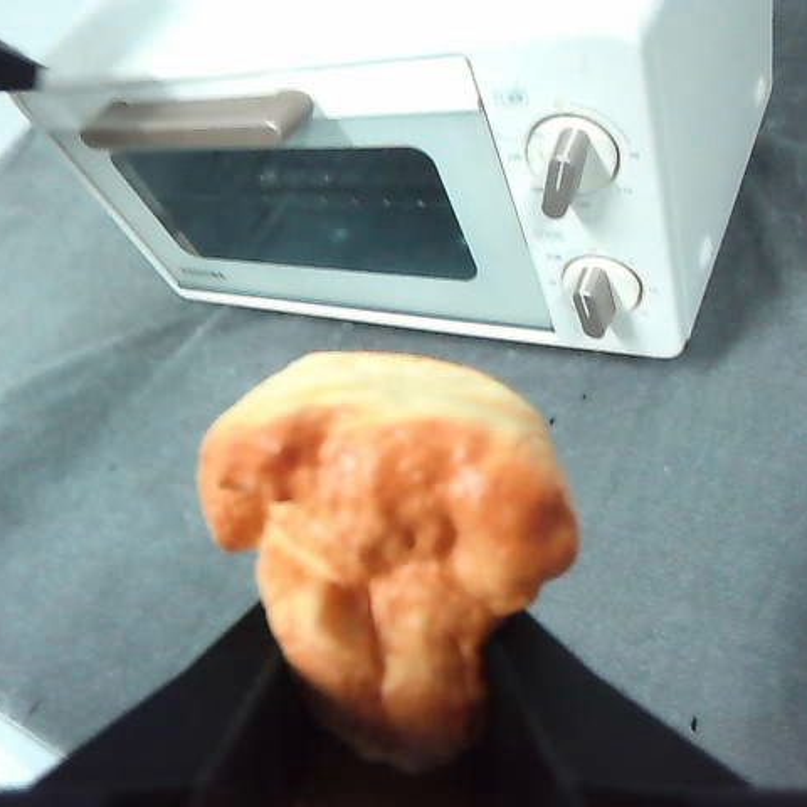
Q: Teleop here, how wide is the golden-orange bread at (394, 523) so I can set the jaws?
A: 3.9 cm
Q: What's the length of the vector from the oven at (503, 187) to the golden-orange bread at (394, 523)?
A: 27.3 cm
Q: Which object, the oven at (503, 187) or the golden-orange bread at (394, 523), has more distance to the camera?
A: the oven
